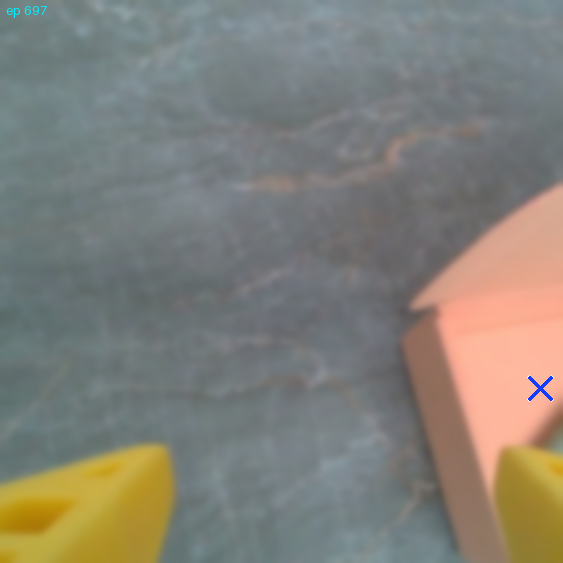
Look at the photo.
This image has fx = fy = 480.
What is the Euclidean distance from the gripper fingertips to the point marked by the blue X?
8 inches
